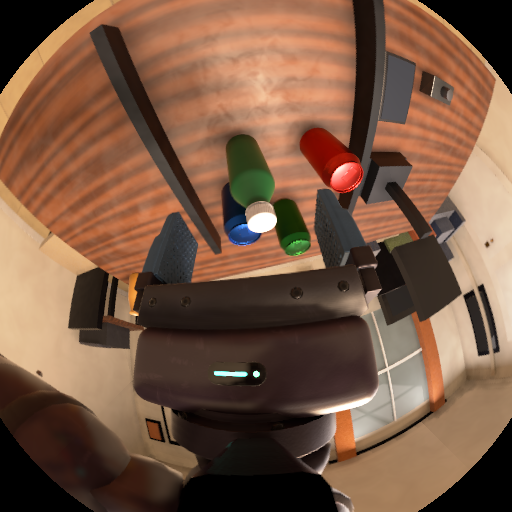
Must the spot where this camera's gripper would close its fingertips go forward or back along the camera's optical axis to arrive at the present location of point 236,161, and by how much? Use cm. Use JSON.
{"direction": "forward", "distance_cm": 7.9}

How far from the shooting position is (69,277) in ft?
4.366

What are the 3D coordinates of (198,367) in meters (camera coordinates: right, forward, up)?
(-0.019, 0.051, -0.037)

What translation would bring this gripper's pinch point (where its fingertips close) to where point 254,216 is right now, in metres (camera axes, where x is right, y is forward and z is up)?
(0.003, 0.044, 0.011)

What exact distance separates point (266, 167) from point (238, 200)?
5.4cm

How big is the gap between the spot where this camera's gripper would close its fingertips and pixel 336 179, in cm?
16.6

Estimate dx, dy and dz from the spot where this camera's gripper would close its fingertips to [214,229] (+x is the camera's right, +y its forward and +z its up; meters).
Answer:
(-0.096, 0.301, 0.037)

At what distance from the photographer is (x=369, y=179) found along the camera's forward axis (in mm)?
318

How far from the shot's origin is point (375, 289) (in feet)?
0.210

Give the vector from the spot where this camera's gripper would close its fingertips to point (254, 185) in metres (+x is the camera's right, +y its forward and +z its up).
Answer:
(0.003, 0.059, 0.049)

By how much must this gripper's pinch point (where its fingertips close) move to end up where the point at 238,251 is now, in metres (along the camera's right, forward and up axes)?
(-0.048, 0.422, -0.013)

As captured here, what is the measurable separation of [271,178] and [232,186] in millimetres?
46

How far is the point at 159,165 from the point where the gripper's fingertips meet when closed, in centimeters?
19.8

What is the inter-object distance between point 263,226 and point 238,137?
16.7 cm

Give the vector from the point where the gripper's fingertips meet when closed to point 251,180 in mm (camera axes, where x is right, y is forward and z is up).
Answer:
(0, 59, 56)

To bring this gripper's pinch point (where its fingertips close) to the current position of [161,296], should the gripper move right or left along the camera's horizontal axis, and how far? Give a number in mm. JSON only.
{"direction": "left", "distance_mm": 37}

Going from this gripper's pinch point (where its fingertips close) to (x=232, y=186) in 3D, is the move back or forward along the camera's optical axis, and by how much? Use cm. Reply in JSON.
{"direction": "forward", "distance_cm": 7.2}

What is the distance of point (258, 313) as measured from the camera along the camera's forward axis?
6.1 cm

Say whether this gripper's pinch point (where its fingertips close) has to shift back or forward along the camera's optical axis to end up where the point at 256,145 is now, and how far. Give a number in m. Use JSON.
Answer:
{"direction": "forward", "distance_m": 0.108}

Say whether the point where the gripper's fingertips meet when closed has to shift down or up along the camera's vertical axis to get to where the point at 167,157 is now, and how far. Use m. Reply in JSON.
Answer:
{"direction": "up", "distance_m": 0.120}
